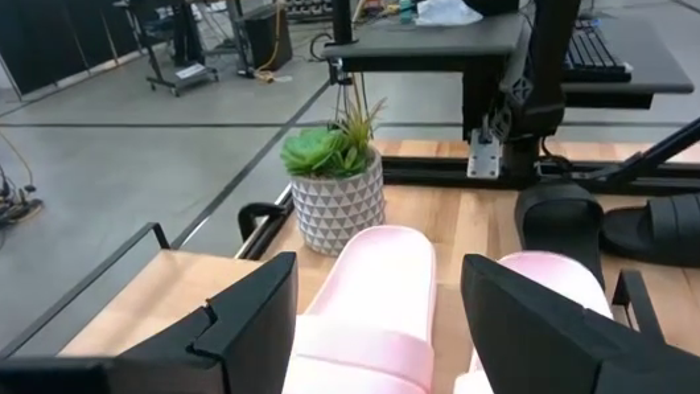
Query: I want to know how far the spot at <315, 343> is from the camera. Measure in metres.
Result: 0.26
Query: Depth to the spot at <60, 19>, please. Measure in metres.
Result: 4.59
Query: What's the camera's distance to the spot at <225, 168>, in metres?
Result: 2.83
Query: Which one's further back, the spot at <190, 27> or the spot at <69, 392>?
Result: spot at <190, 27>
